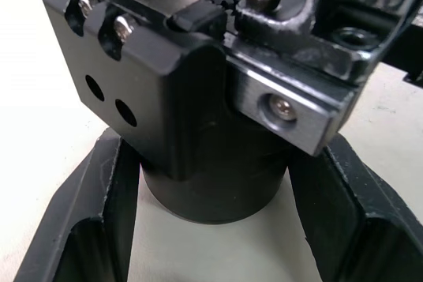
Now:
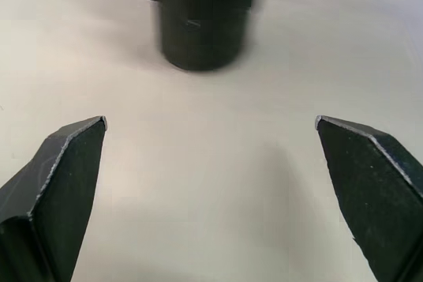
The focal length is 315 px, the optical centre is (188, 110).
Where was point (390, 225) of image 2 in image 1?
on the gripper
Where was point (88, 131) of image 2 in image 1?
on the gripper
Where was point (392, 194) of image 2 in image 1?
on the gripper
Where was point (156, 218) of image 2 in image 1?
out of view
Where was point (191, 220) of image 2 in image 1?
out of view
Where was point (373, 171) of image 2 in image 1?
on the gripper
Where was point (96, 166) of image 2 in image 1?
on the gripper
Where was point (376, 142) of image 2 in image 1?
on the gripper
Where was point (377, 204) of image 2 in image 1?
on the gripper
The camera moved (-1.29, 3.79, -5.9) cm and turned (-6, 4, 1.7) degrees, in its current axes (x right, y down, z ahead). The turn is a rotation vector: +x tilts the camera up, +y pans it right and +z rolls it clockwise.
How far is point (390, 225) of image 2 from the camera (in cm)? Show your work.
Same point in image 1: it moves with the camera, so can't triangulate
Depth ≈ 6.7 cm
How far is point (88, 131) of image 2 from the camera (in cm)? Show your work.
Same point in image 1: it moves with the camera, so can't triangulate
Depth ≈ 8.8 cm
